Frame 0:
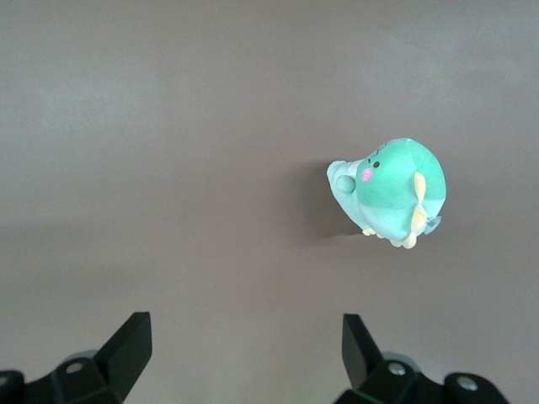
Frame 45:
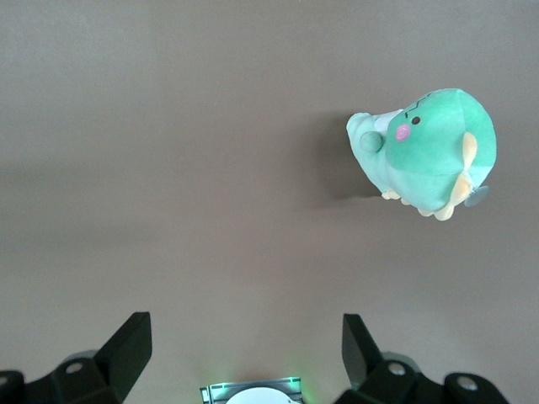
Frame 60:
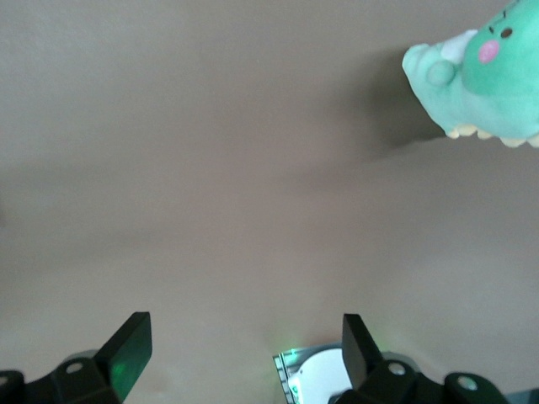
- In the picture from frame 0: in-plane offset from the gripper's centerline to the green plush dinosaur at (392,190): right: 15 cm, up: 5 cm
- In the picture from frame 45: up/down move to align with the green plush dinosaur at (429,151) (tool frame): up: 9 cm
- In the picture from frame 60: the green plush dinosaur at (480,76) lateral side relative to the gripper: right
